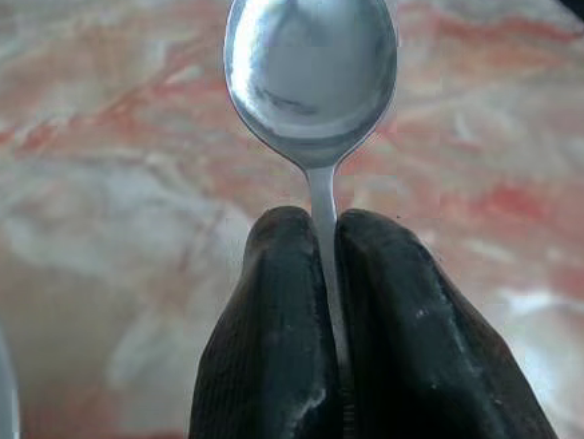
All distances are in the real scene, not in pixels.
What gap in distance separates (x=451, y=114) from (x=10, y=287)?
0.264 metres

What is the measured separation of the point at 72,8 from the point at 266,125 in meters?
0.337

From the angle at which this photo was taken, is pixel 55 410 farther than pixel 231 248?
No

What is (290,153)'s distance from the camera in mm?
124

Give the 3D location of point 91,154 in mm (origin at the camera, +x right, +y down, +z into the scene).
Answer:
(-100, -32, 264)

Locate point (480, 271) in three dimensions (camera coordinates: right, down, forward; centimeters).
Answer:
(8.1, 2.2, 23.9)

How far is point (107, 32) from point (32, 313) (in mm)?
241

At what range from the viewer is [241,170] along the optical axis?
26.8cm

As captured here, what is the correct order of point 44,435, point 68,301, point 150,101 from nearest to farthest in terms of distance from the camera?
point 44,435
point 68,301
point 150,101

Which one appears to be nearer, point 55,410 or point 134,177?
point 55,410

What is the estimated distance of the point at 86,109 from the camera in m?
0.293

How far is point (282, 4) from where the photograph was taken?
0.125m

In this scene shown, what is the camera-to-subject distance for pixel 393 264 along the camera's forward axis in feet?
0.243

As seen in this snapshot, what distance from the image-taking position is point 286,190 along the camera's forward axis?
0.857ft

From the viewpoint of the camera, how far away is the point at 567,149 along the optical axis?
324 millimetres

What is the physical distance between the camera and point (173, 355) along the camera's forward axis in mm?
188

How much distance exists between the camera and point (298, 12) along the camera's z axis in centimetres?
12.5

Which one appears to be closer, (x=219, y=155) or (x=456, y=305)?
(x=456, y=305)

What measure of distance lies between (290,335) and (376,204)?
0.672ft

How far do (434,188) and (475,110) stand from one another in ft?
0.317

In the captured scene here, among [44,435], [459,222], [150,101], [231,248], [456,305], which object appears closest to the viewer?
[456,305]

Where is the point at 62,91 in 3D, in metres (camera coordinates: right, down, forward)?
(-0.133, -0.074, 0.303)

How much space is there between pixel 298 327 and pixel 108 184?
207mm
